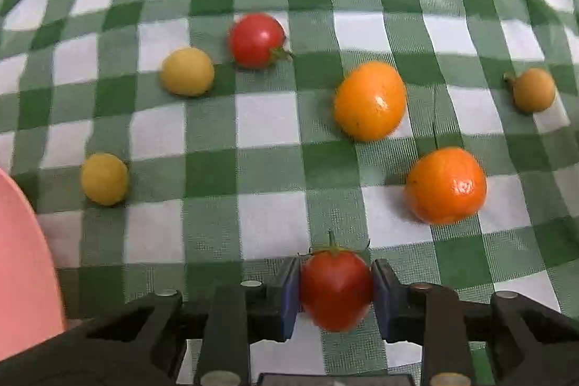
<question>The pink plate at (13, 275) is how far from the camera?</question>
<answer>14.6 centimeters.</answer>
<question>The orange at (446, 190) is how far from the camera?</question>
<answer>16.8 centimeters.</answer>
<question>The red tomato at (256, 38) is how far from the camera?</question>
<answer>19.8 centimeters.</answer>
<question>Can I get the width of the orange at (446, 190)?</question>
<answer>3.8 centimeters.</answer>
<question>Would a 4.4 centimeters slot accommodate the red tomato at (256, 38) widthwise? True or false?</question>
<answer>True.</answer>
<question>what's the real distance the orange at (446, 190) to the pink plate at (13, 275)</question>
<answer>22.3 centimeters.</answer>
